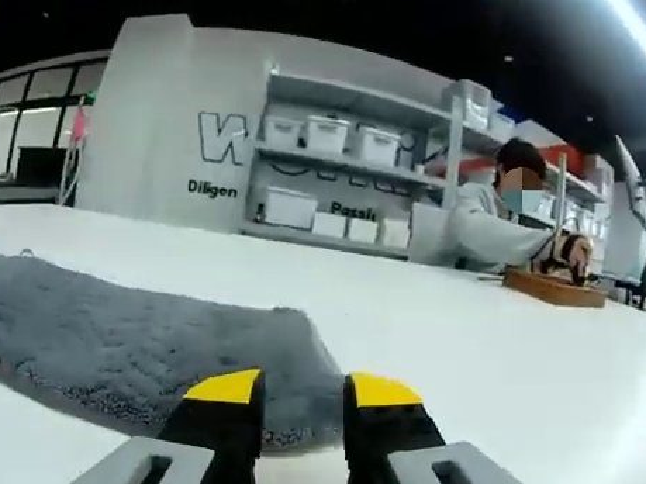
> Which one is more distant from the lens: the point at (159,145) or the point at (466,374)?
The point at (159,145)
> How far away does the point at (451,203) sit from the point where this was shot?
2.12 m
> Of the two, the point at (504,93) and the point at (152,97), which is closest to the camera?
The point at (152,97)
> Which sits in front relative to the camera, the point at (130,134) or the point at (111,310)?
The point at (111,310)
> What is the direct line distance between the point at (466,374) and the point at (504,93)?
3.69 m
